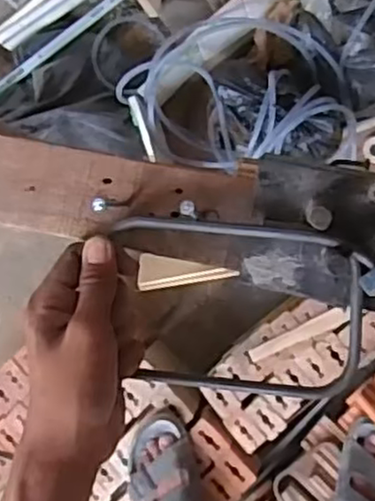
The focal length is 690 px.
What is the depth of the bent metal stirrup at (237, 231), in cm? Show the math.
Edge pixels: (117, 234), (358, 256)
Physical span ~ 14.5 cm
Apparent span = sqrt((358 - 117)**2 + (256 - 234)**2) = 242 px
Depth = focal length * physical span / apparent span = 690 * 14.5 / 242 = 41.3 cm
